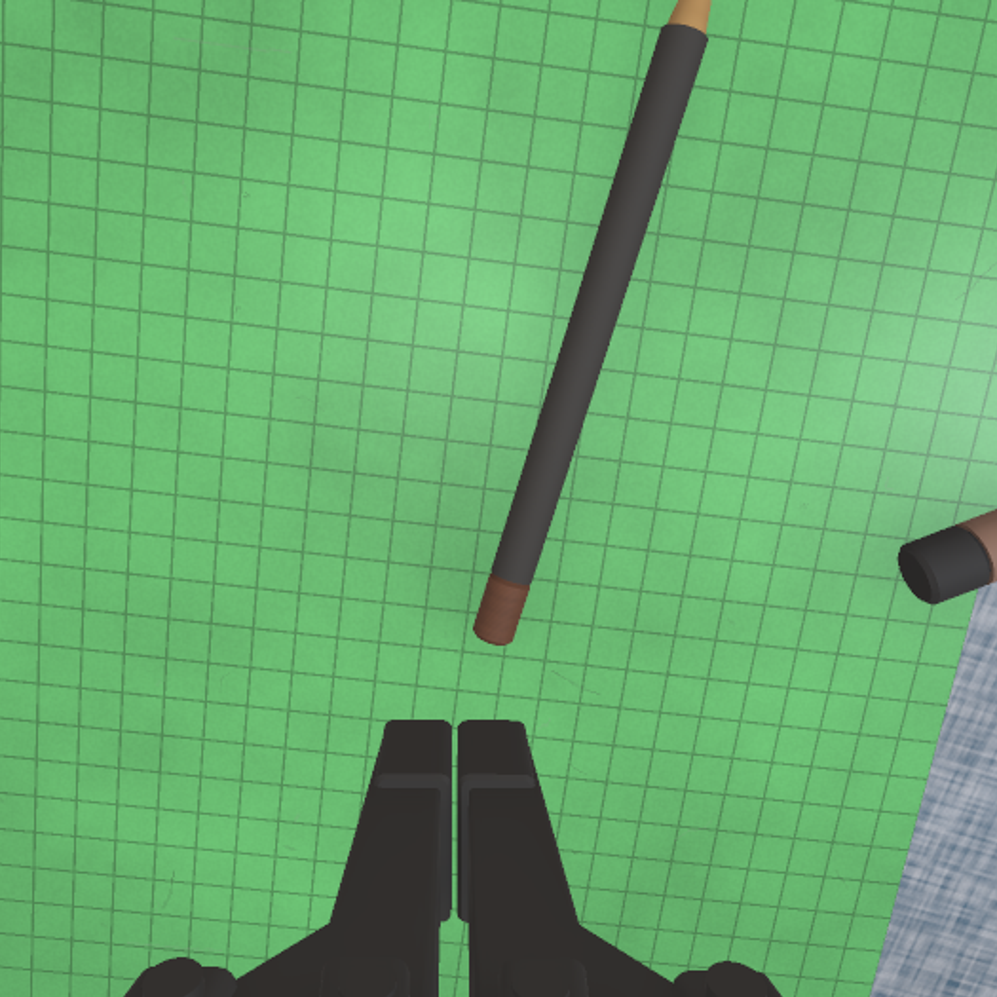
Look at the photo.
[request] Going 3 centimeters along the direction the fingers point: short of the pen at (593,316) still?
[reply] yes
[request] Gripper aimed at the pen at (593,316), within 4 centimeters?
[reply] no
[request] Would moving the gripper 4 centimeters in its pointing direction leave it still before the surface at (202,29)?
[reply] yes
